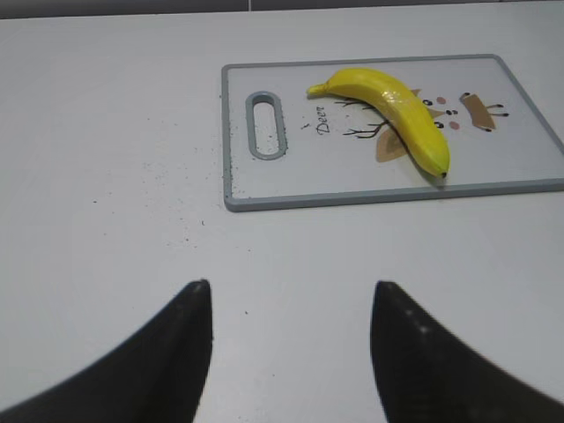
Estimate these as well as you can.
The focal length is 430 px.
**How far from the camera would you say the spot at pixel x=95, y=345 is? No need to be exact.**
Approximately 13 inches

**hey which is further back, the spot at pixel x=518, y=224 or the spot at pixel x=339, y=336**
The spot at pixel x=518, y=224

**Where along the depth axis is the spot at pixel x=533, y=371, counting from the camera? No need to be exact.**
Approximately 13 inches

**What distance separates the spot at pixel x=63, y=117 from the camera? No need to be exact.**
Approximately 20 inches

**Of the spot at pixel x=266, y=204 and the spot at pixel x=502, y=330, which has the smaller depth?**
The spot at pixel x=502, y=330

